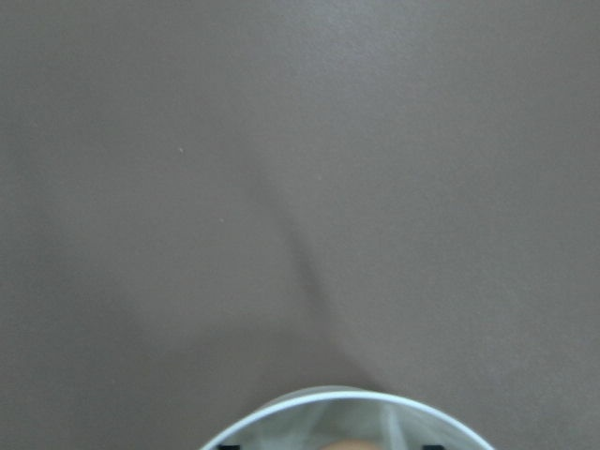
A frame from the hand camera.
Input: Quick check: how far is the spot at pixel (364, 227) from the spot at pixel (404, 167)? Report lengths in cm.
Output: 3.0 cm.
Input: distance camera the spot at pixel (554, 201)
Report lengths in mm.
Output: 182 mm.
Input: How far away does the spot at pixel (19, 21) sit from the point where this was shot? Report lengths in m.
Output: 0.185 m.
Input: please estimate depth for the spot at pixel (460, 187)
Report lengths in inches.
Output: 7.1 in.
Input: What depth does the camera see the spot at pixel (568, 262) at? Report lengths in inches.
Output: 7.1 in.
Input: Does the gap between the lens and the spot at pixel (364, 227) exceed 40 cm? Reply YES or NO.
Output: NO.
